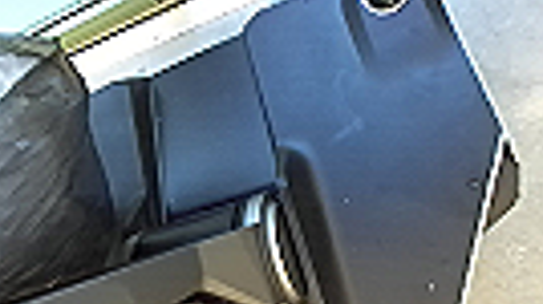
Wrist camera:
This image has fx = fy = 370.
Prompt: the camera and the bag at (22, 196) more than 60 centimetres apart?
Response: no

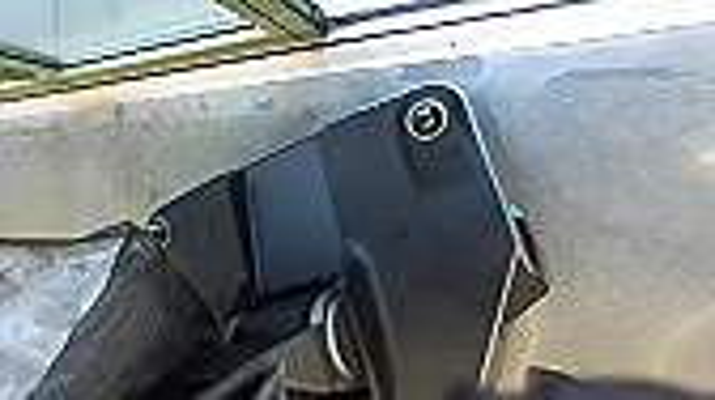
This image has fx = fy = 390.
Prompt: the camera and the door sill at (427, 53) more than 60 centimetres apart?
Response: yes

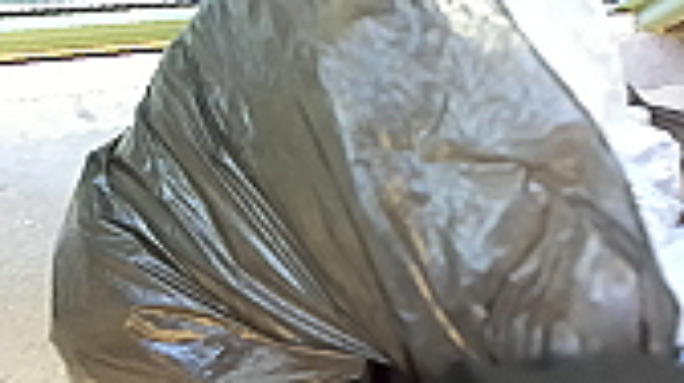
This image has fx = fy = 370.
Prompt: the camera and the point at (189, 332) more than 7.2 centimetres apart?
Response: yes

